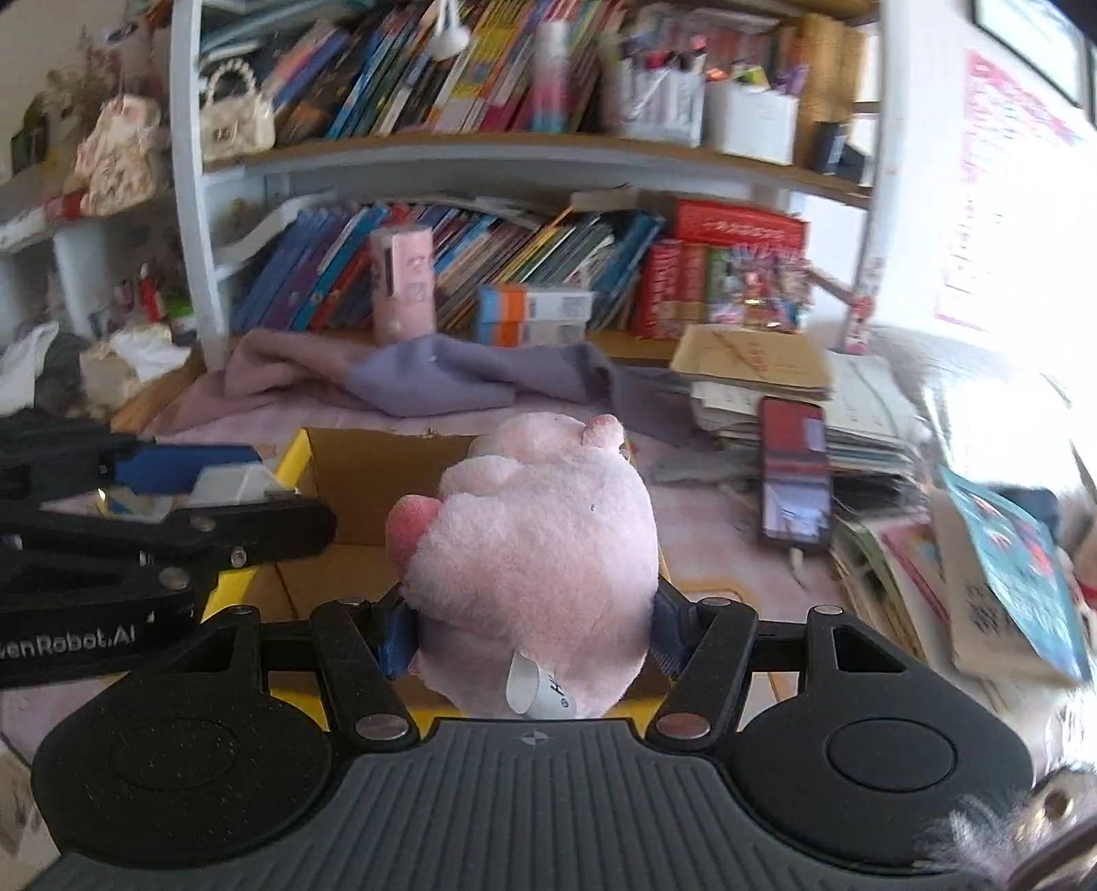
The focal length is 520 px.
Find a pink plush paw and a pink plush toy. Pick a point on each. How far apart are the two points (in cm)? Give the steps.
Pink plush paw: pixel (413, 515), depth ≈ 10.2 cm
Pink plush toy: pixel (531, 555), depth ≈ 9.7 cm
Difference in the image plane ≈ 2.5 cm
Depth difference = 10.2 - 9.7 = 0.5 cm
Straight-line distance = √(difference in the image plane² + depth difference²) = √(2.5² + 0.5²) = 2.5 cm
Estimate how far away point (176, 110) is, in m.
0.443
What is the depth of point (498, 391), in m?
0.611
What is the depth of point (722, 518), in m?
0.463
